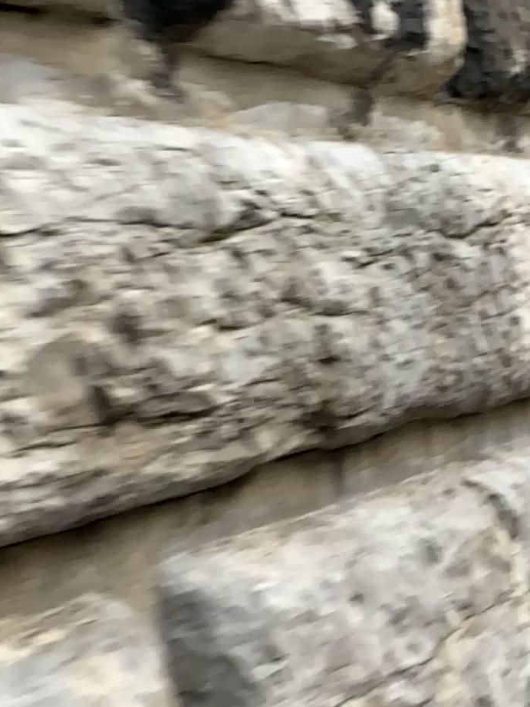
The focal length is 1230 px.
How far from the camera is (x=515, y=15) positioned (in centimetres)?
178

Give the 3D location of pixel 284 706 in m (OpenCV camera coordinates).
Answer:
(0.02, 0.33, 1.14)

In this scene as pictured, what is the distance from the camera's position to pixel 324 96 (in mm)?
1465

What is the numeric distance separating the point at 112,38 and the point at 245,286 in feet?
0.86

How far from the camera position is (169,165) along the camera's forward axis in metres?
1.08

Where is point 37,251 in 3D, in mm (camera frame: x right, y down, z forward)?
(-172, -78, 954)

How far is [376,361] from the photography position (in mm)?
1326

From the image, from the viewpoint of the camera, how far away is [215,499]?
125cm

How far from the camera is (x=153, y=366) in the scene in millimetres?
1050

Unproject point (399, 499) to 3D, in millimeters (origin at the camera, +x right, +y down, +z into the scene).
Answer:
(155, 168, 1411)

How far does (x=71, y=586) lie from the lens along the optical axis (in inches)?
41.1

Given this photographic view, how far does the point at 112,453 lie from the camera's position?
1.01 metres

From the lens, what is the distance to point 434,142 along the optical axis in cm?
163
